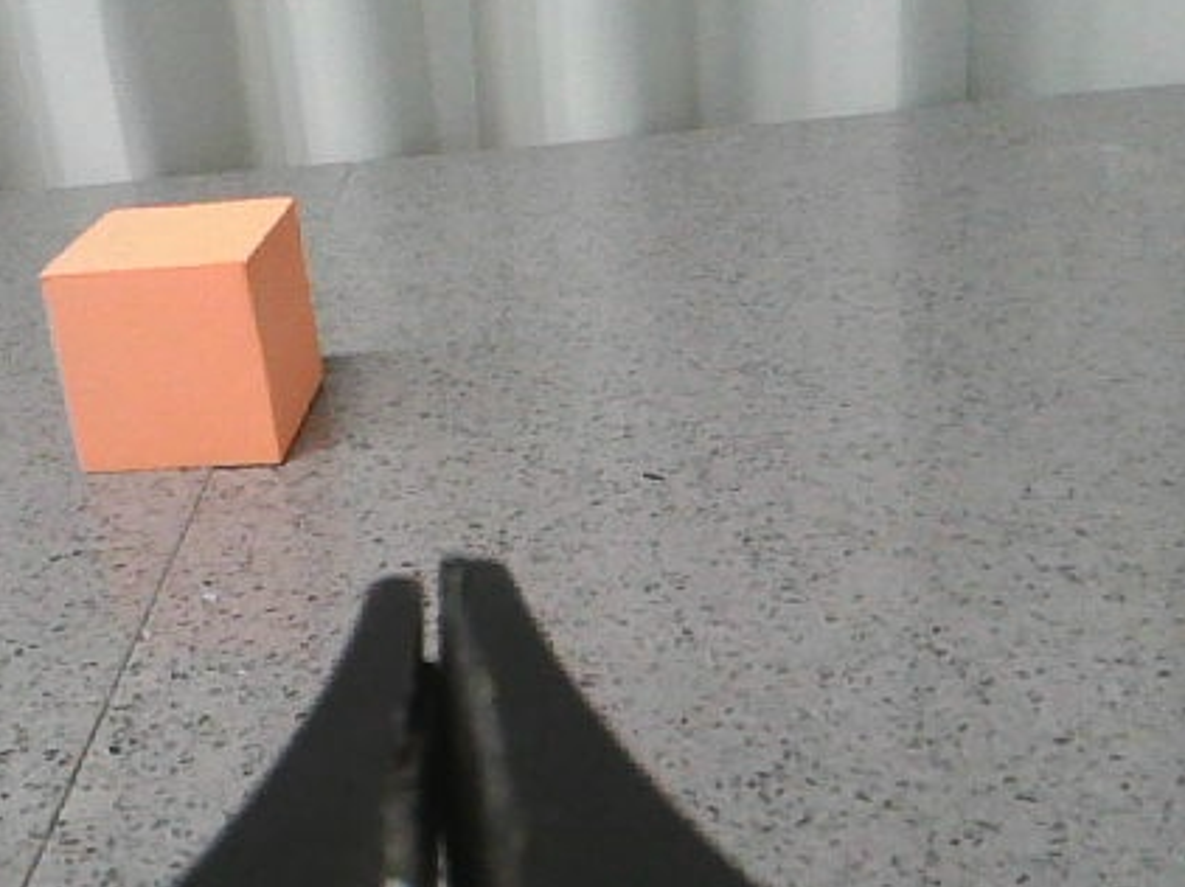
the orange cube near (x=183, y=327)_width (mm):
80
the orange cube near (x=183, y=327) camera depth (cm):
38.5
